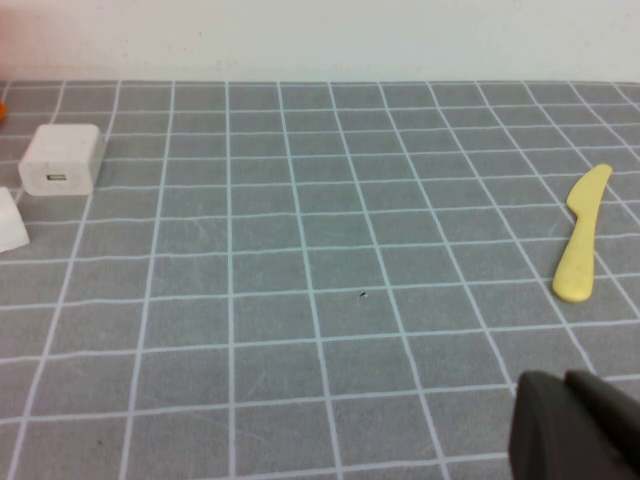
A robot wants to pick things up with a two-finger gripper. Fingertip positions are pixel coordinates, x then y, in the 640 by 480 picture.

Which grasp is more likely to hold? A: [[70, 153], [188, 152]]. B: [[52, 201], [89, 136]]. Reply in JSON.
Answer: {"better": "B", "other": "finger_hits_object"}

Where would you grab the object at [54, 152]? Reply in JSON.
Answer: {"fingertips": [[3, 169], [130, 163]]}

